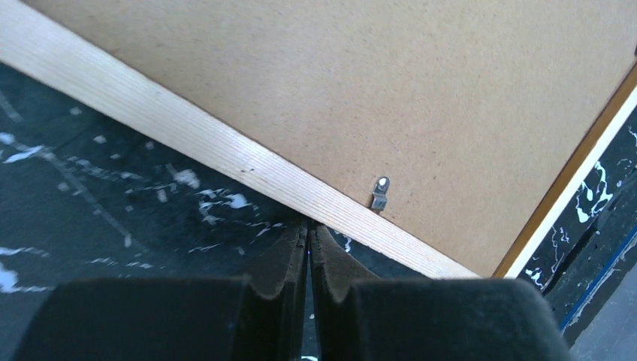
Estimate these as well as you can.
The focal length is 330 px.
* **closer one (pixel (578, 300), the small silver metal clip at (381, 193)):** small silver metal clip at (381, 193)
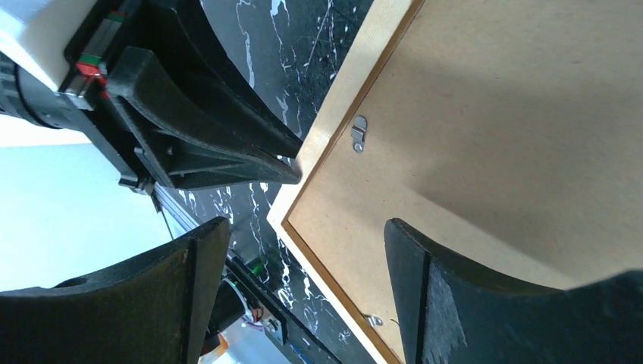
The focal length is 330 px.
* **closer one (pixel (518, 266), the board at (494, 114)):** board at (494, 114)
